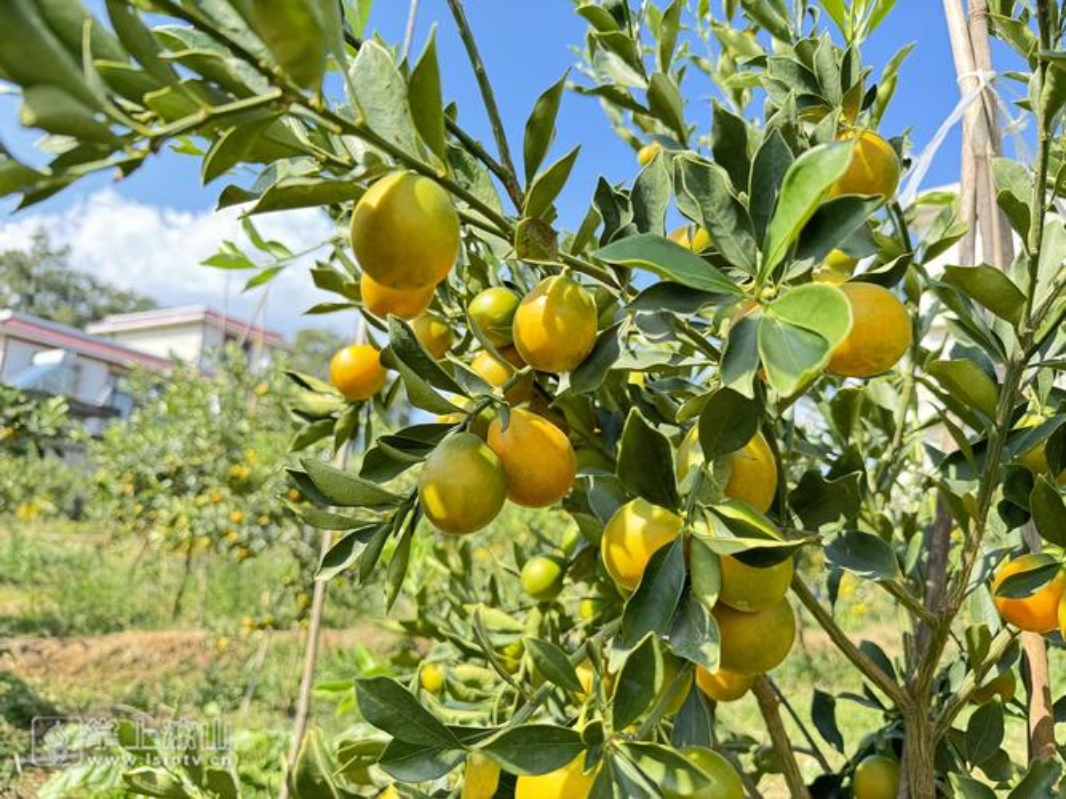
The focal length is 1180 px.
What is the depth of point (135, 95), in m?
0.355
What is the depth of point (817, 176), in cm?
35.8
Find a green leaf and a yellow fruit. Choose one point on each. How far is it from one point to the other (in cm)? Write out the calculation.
Green leaf: at (667, 262), depth ≈ 37.6 cm
Yellow fruit: at (406, 232), depth ≈ 38.6 cm
Gap in the image plane ≈ 8.5 cm
Depth gap = 38.6 − 37.6 = 1.0 cm
Total distance = √(gap in the image plane² + depth gap²) = √(8.5² + 1.0²) = 8.6 cm
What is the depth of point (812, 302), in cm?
35.7
